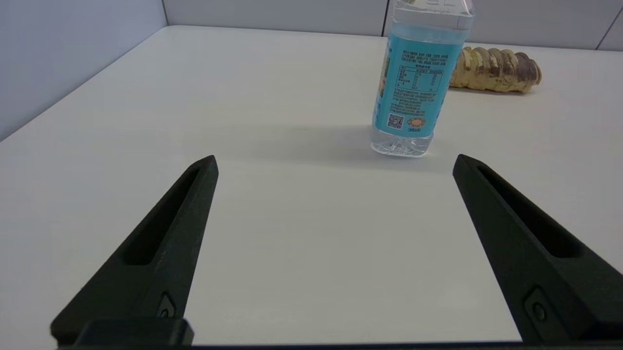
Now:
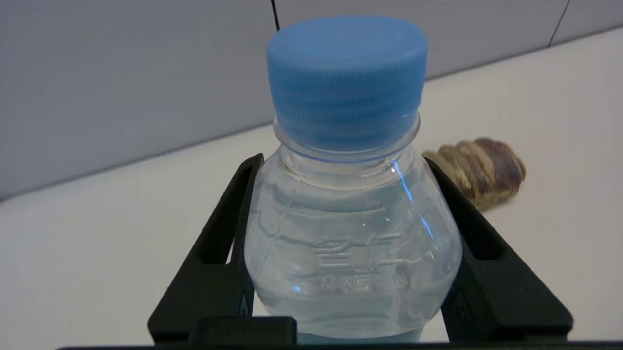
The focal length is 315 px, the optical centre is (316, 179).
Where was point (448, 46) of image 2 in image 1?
[511, 16]
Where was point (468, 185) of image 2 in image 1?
[496, 65]
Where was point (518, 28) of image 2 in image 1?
[573, 19]
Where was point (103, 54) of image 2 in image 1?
out of view
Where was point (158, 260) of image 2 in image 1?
[272, 63]
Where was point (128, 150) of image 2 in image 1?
[264, 16]
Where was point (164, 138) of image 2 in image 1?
[289, 16]
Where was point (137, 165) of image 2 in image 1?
[264, 30]
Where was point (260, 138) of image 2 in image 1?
[352, 38]
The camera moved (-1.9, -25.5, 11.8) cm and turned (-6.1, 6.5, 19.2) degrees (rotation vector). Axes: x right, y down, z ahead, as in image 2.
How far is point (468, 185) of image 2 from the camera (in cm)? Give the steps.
Same point in image 1: (496, 65)
Lens distortion: small
Without the rotation = (496, 65) rotated by (6.1, -6.5, -19.2) degrees = (408, -16)
Shift in y = -16 - 185 = -201 px
Pixels from centre = -16 - 179 = -195 px
Depth = (focal length * move down - pixels from centre * move ahead) / shift = (315 * (-25.5) - (-195) * 11.8) / (-201) = (-8032.5 - (-2301)) / (-201) = -5731.5 / (-201) = 28.5 cm
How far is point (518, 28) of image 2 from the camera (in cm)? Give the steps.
Same point in image 1: (573, 19)
Lens distortion: small
Without the rotation = (573, 19) rotated by (6.1, -6.5, -19.2) degrees = (465, -83)
Shift in y = -83 - 28 = -111 px
Pixels from centre = -83 - 179 = -262 px
Depth = (focal length * move down - pixels from centre * move ahead) / shift = (315 * (-25.5) - (-262) * 11.8) / (-111) = (-8032.5 - (-3091.6)) / (-111) = -4940.9 / (-111) = 44.5 cm
